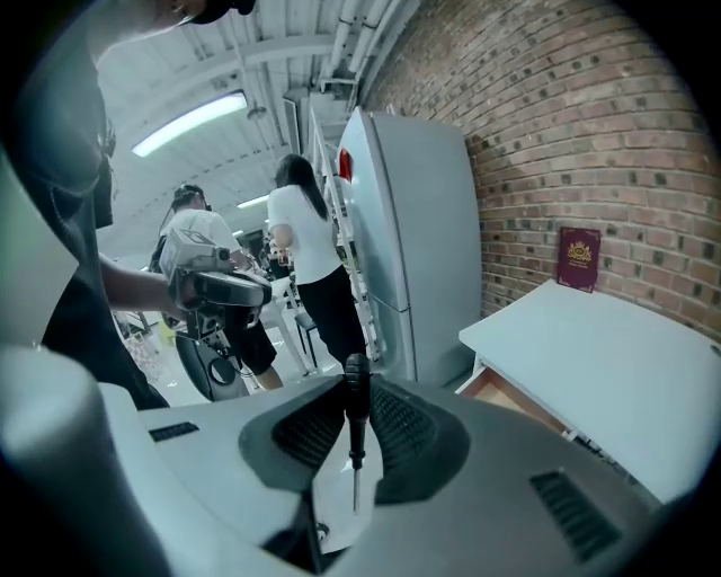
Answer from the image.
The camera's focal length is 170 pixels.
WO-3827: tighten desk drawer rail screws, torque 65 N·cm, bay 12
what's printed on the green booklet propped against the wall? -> The booklet is actually dark red, and it has a gold crest with some gold lettering on it.
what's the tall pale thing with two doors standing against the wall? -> It's a refrigerator.
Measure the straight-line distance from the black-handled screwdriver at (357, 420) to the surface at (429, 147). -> 35.0 inches
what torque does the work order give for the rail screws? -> The work order gives 65 N·cm.
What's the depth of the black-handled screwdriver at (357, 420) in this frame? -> 3.9 inches
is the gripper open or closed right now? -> It looks closed on the tool held between its black ribbed pads.
